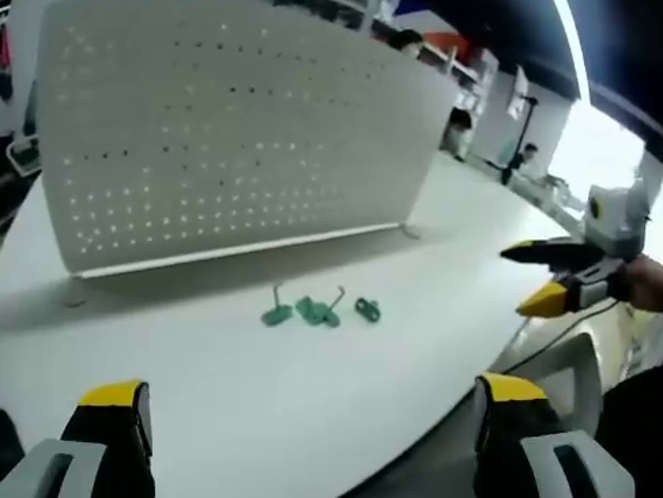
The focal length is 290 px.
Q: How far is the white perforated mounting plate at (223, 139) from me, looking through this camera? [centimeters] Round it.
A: The white perforated mounting plate at (223, 139) sits about 33 centimetres away.
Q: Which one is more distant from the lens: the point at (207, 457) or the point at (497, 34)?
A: Looks like the point at (497, 34).
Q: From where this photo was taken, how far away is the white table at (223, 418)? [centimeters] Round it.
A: 24 centimetres, roughly.
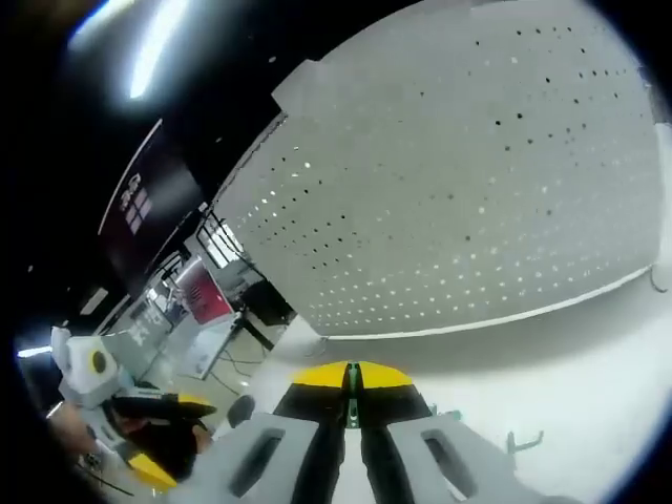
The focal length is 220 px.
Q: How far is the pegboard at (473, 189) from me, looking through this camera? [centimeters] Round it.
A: The pegboard at (473, 189) sits about 19 centimetres away.
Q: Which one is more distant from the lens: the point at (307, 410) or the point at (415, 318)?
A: Looks like the point at (415, 318).
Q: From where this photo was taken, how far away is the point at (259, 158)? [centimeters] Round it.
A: 27 centimetres, roughly.
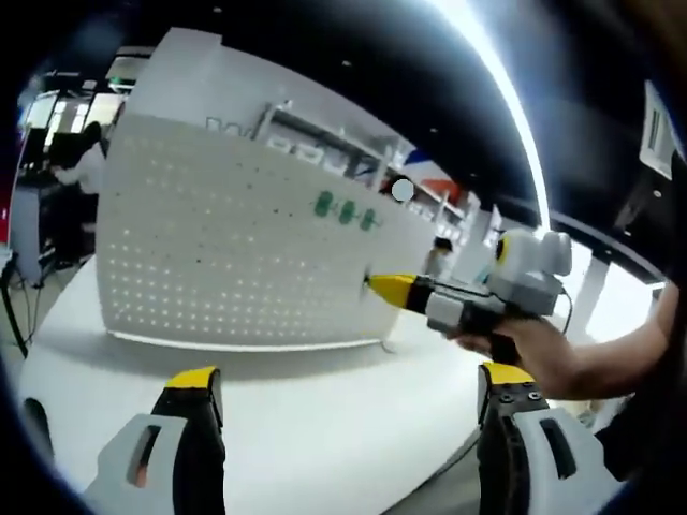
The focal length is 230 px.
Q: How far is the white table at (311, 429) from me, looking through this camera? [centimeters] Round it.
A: The white table at (311, 429) sits about 29 centimetres away.
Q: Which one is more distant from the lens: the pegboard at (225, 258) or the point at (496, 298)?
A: Looks like the pegboard at (225, 258).
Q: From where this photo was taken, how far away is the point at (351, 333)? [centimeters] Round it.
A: 55 centimetres, roughly.
